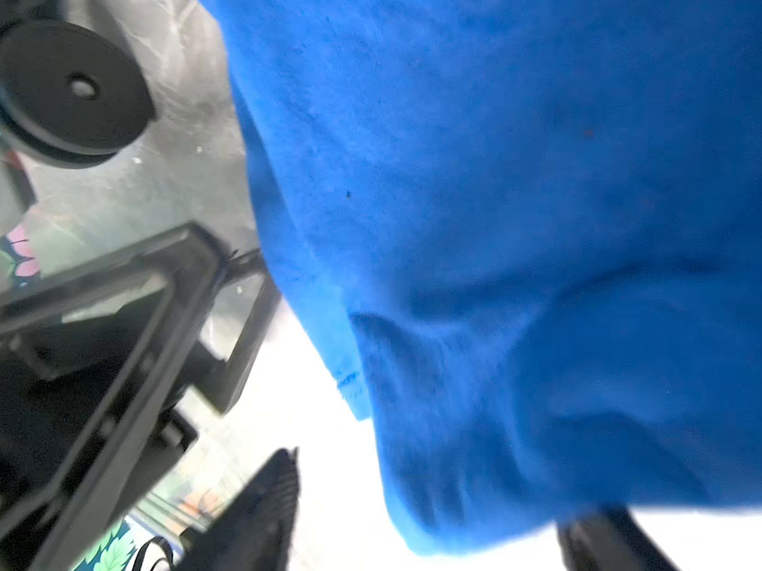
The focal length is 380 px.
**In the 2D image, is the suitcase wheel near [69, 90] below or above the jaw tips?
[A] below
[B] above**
[B] above

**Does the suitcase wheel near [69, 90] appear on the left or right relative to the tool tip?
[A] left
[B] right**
[A] left

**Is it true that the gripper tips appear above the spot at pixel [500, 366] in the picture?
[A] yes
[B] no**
[B] no

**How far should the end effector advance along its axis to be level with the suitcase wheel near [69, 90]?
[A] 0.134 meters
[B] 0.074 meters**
[A] 0.134 meters

